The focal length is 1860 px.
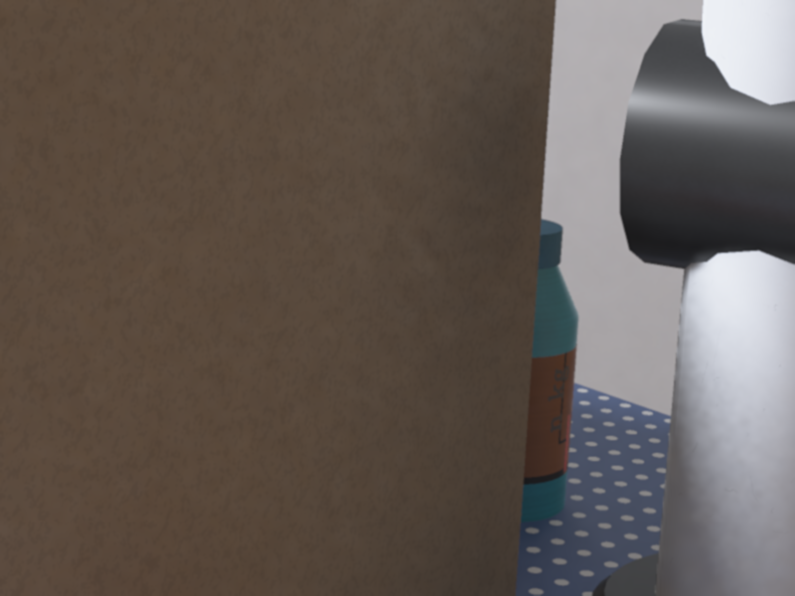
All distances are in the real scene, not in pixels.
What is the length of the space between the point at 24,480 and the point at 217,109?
0.320ft

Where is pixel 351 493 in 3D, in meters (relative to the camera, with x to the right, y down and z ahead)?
(-0.013, 0.054, 0.517)

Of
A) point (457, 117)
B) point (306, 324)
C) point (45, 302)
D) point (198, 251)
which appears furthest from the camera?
point (457, 117)

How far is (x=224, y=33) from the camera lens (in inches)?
16.93

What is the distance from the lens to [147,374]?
428 millimetres

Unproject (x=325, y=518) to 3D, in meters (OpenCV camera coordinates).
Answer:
(-0.020, 0.060, 0.508)

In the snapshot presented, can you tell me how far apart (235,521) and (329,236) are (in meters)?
0.077

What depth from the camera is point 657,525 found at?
27.54 inches

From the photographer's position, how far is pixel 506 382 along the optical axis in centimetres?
58.8

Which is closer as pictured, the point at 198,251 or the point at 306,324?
the point at 198,251

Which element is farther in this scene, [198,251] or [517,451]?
[517,451]

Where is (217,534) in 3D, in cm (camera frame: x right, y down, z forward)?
(-4.5, 5.9, 46.4)

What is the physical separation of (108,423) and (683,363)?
17.9cm

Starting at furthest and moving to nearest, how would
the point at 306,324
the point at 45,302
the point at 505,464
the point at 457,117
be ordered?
the point at 505,464, the point at 457,117, the point at 306,324, the point at 45,302

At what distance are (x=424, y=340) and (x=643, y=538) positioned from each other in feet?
0.612

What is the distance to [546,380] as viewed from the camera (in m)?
0.684

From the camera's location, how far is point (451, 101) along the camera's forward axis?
1.728ft

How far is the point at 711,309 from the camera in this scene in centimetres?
50.9

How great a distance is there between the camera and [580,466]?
75.8 centimetres

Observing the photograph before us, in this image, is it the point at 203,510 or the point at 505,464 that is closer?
the point at 203,510

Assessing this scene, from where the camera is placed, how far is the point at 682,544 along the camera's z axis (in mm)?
530

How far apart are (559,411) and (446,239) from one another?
17.1cm
